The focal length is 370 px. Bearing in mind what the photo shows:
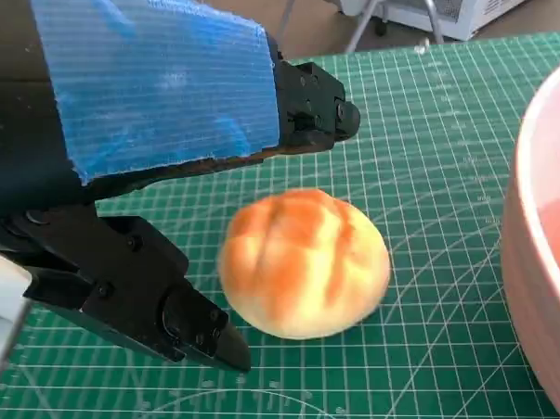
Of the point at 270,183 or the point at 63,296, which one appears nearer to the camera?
the point at 63,296

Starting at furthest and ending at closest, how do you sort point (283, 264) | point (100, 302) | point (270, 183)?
point (270, 183)
point (283, 264)
point (100, 302)

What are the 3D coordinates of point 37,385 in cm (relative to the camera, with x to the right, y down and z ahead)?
(-12.2, 8.8, 18.0)

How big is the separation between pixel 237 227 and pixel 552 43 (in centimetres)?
29.7

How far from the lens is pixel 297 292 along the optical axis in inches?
5.73

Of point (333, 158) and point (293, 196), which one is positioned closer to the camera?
point (293, 196)

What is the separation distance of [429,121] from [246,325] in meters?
0.18

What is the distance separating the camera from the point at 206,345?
98mm

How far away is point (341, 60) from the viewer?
0.31 metres

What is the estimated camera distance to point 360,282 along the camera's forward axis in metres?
0.15

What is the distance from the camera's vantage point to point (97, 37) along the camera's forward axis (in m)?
0.05

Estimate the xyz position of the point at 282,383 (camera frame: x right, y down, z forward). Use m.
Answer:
(0.001, 0.080, 0.166)

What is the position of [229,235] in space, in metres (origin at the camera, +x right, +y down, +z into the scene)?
(-0.023, 0.012, 0.165)

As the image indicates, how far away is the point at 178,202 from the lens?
0.786 feet

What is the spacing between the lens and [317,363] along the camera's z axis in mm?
169

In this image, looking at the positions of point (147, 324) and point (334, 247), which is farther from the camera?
point (334, 247)

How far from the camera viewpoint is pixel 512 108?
250 millimetres

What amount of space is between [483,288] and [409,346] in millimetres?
49

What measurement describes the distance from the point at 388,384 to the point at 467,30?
145.1 cm

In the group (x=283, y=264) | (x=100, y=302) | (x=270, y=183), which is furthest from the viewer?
(x=270, y=183)

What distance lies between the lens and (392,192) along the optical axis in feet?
0.73

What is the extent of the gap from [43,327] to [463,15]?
1488mm

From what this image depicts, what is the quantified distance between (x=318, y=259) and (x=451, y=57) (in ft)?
0.78
